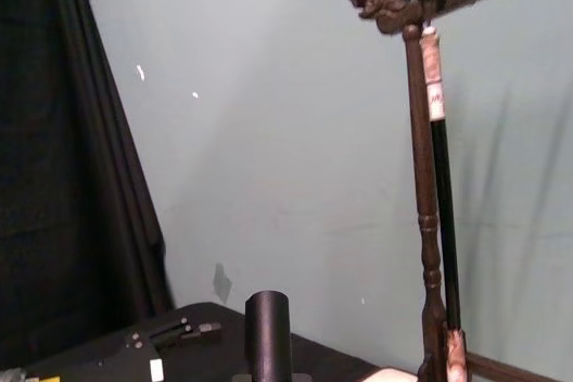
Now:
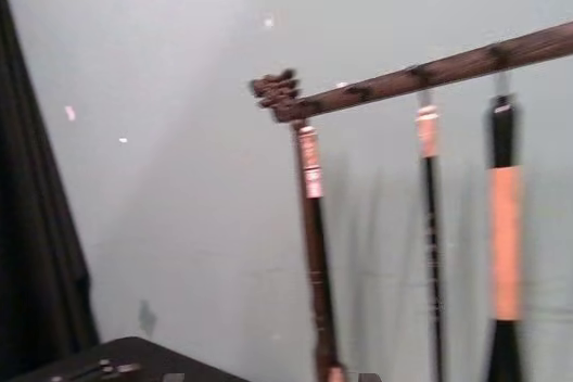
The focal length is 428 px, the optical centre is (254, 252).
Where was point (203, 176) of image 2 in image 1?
[281, 126]
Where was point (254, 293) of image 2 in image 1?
[338, 253]
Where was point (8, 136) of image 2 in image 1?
[81, 100]
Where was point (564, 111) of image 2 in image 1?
out of view
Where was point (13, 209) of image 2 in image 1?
[89, 175]
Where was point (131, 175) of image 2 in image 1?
[203, 133]
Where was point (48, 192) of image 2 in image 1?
[121, 156]
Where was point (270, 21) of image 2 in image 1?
out of view
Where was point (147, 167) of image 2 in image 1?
[219, 123]
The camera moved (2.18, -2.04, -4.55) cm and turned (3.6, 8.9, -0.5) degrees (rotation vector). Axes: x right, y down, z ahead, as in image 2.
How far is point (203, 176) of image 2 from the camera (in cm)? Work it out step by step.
Match in image 1: (281, 126)
Lens distortion: small
With the camera's turn undone = (281, 126) rotated by (-3.6, -8.9, 0.5) degrees = (215, 154)
Disparity in y = 154 - 176 = -22 px
Pixels from centre = 154 - 252 = -98 px
Depth = (focal length * move down - pixels from centre * move ahead) / disparity = (428 * (-2.04) - (-98) * (-4.55)) / (-22) = (-873.12 - 445.9) / (-22) = -1319.02 / (-22) = 60.0 cm
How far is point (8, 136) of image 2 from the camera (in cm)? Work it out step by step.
Match in image 1: (81, 100)
Lens distortion: small
With the camera's turn undone = (81, 100) rotated by (-3.6, -8.9, 0.5) degrees = (4, 117)
Disparity in y = 117 - 136 = -19 px
Pixels from centre = 117 - 252 = -135 px
Depth = (focal length * move down - pixels from centre * move ahead) / disparity = (428 * (-2.04) - (-135) * (-4.55)) / (-19) = (-873.12 - 614.25) / (-19) = -1487.37 / (-19) = 78.3 cm
